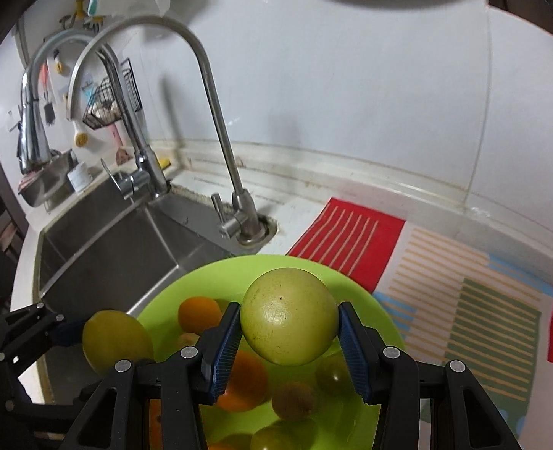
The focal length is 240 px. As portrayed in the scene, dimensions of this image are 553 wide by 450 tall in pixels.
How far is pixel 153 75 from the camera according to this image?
1.222ft

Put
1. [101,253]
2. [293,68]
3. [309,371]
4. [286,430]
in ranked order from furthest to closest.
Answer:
[101,253] → [293,68] → [309,371] → [286,430]

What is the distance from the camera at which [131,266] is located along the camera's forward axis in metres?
0.444

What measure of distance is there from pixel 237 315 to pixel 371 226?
0.554 ft

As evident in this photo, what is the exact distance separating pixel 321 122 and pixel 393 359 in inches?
9.39

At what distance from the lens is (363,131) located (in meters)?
0.215

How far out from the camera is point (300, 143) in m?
0.277

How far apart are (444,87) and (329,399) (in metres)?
0.252

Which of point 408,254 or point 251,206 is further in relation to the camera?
point 251,206

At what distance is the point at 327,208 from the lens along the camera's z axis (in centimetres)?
24.9

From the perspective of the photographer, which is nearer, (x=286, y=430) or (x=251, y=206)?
(x=286, y=430)

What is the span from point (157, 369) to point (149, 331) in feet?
0.387

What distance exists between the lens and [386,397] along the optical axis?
55 millimetres

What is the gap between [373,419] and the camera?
3.67 inches

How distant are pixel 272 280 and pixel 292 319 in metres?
0.021

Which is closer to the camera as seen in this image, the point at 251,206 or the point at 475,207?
the point at 475,207

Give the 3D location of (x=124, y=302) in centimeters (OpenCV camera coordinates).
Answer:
(-35.5, 16.9, 44.0)

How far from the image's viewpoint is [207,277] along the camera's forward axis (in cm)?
19.6

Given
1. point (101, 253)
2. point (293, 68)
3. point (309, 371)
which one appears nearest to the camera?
point (309, 371)

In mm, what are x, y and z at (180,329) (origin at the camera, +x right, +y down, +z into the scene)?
(-79, 83, 167)

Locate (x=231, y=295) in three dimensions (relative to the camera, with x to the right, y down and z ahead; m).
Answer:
(-0.038, 0.058, 0.187)

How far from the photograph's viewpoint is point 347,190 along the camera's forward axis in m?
0.254

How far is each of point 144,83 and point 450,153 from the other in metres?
0.589
